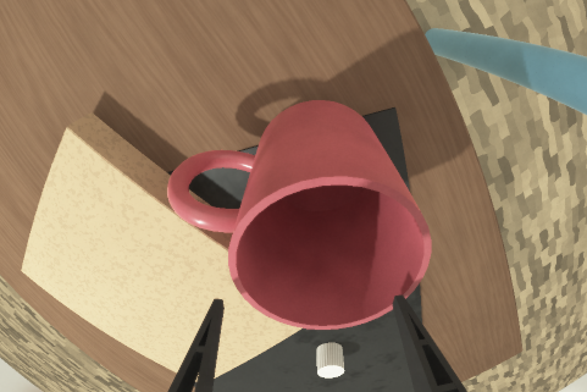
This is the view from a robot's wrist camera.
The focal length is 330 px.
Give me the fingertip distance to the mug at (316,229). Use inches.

about 3.2 inches

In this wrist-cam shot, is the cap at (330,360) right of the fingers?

yes

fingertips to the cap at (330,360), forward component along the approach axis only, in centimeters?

about 8.0 centimeters

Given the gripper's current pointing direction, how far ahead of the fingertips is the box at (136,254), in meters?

about 0.076 meters

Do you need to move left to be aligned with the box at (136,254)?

yes

